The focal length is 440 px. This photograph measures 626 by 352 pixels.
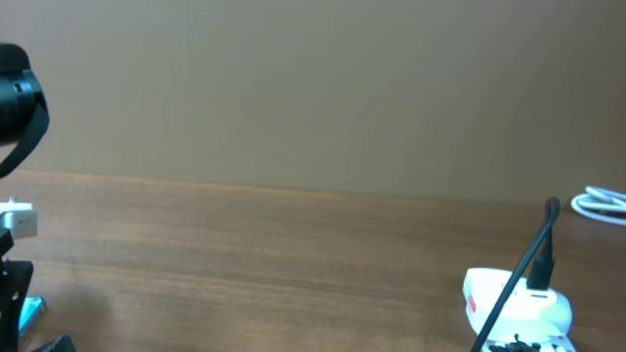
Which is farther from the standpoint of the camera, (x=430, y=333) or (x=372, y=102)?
(x=372, y=102)

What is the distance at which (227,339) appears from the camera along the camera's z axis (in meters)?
0.353

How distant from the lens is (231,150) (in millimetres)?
636

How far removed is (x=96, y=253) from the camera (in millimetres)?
458

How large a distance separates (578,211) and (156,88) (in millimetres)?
613

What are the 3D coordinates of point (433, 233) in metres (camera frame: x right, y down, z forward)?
(0.147, 0.071, 0.544)

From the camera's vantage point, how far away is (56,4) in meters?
0.577

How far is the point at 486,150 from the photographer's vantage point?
613 millimetres

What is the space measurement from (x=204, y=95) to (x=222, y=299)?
1.035ft

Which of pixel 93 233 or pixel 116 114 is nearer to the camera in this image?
pixel 93 233

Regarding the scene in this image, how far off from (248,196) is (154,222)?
0.135m

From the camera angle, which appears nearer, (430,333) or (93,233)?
(430,333)

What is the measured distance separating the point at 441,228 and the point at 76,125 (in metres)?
0.539

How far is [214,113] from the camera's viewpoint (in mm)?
617

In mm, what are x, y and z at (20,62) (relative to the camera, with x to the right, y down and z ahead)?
(-193, -75, 282)

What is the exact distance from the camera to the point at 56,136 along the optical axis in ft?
2.123

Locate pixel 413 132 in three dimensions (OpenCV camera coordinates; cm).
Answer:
(13.5, -5.9, 61.0)

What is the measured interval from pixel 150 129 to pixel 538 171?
0.550 metres

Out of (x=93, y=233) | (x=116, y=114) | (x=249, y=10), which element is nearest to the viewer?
(x=93, y=233)

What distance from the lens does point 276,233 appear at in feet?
1.710

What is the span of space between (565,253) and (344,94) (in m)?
0.331

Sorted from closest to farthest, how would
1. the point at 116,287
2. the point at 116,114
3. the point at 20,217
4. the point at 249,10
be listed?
the point at 20,217, the point at 116,287, the point at 249,10, the point at 116,114

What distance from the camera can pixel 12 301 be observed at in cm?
29.2
